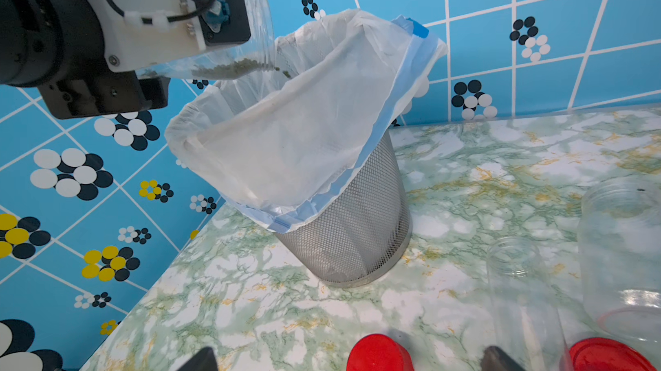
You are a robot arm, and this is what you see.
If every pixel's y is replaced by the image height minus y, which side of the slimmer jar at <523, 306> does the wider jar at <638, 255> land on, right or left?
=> Right.
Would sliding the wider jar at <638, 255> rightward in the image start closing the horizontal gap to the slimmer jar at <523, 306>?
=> No.
